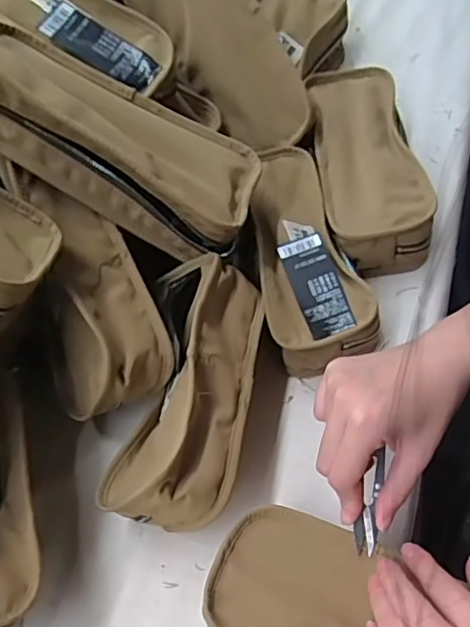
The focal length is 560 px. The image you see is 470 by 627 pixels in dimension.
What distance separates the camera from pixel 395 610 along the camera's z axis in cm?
26.3

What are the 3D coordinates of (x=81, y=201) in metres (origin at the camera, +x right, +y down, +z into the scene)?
(-0.098, -0.067, 0.421)

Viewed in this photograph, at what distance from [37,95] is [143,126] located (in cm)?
7.2

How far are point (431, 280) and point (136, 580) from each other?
1.109ft

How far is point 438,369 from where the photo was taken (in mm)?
318

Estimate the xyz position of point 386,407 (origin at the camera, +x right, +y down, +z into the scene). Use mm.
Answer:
(85, 53, 300)

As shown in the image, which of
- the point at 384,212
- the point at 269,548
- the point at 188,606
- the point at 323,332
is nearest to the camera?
the point at 269,548

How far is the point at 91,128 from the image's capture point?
0.40 m

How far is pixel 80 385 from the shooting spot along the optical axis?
0.41 metres

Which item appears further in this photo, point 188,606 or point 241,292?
point 241,292

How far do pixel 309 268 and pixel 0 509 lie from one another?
0.884ft

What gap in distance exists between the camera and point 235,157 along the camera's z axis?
0.45 metres

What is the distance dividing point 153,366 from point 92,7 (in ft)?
0.97

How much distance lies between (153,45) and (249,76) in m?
0.07

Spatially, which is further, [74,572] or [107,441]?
[107,441]

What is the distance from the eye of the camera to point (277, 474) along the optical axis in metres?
0.41

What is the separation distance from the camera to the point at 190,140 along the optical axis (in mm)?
450

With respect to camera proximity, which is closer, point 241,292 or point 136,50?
point 241,292

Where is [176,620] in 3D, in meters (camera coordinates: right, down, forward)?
(-0.042, 0.211, 0.356)

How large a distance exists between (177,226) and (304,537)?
232 millimetres

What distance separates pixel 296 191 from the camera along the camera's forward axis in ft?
1.62

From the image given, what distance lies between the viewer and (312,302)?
0.43m

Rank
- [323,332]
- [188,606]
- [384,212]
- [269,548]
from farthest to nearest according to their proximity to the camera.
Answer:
[384,212] → [323,332] → [188,606] → [269,548]
